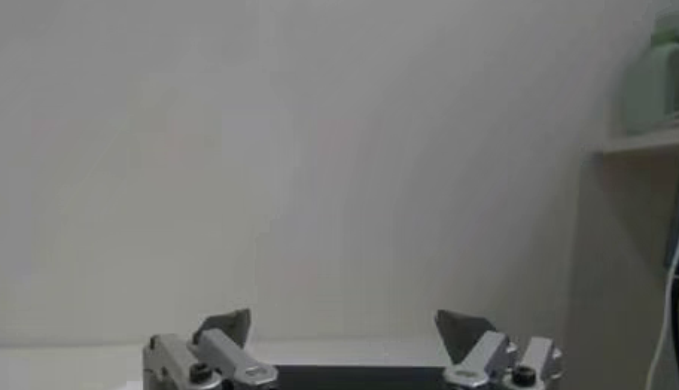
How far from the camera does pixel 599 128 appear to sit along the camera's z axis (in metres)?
0.78

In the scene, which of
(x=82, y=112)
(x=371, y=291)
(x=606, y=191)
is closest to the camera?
(x=82, y=112)

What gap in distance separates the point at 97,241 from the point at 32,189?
0.10m

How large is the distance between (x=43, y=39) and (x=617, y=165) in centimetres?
85.1

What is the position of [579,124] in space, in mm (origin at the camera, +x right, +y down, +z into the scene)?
(375, -110, 774)

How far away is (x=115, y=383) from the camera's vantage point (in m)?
0.50

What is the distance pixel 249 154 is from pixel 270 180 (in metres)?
0.05

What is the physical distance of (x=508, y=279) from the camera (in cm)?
75.6

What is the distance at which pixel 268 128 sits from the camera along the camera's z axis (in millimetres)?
669

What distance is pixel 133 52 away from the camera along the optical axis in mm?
630

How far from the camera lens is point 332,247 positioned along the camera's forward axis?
0.69 meters

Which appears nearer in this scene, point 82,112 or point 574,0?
point 82,112

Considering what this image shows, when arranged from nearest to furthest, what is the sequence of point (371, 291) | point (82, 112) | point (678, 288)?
1. point (678, 288)
2. point (82, 112)
3. point (371, 291)

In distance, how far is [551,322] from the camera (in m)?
0.78

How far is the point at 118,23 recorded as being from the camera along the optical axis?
625 millimetres

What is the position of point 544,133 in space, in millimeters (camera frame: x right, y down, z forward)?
(314, -95, 761)

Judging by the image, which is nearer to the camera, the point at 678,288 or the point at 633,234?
the point at 678,288

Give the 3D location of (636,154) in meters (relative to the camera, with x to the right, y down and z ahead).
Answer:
(0.433, -0.059, 0.724)

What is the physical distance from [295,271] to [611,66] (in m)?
0.59

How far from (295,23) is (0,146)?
414 mm

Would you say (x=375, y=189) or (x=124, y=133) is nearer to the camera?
(x=124, y=133)

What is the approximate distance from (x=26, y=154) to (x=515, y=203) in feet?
2.26

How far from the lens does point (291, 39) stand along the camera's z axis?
2.207ft
